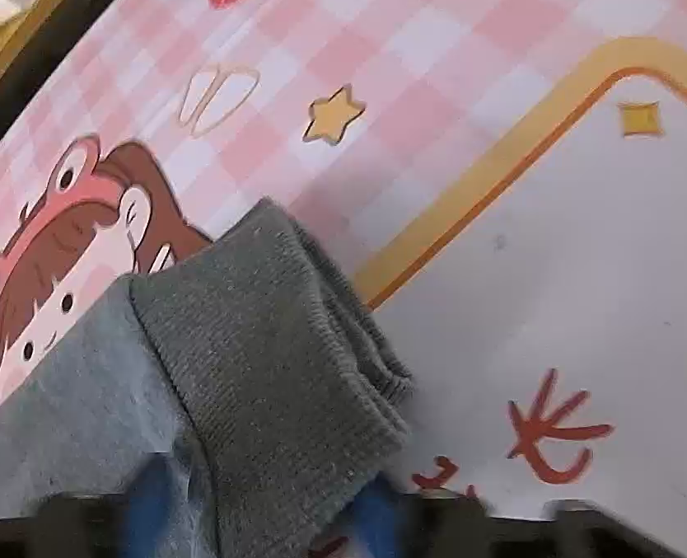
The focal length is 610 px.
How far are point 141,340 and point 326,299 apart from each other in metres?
0.050

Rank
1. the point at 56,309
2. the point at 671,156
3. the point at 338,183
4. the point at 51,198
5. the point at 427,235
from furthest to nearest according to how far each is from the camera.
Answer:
the point at 51,198
the point at 56,309
the point at 338,183
the point at 427,235
the point at 671,156

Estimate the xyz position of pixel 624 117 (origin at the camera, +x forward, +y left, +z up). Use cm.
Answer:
(16.2, -8.3, 4.7)

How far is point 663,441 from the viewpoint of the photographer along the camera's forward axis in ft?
0.420

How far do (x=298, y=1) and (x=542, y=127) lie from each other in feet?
0.470

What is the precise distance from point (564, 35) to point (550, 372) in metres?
0.109

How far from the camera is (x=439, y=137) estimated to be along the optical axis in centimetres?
19.5

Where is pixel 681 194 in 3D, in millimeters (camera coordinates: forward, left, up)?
(146, -91, 23)

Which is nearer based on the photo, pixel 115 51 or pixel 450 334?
pixel 450 334

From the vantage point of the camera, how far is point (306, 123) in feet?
0.754

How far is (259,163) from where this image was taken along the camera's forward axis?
0.236 meters

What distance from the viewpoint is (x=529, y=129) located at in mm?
178

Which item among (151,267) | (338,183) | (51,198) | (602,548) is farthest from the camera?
(51,198)

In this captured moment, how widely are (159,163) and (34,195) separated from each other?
0.403 feet

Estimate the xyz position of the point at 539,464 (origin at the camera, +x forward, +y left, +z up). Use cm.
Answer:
(14.2, -4.9, -4.4)

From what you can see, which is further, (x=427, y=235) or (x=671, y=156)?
(x=427, y=235)

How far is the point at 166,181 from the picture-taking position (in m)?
0.266

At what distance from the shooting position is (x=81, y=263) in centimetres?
28.1

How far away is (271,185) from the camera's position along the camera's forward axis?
22.8cm

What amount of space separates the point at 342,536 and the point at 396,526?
0.074m

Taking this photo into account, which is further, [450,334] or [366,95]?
[366,95]

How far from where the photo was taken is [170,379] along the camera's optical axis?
5.46 inches

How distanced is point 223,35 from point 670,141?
0.711ft
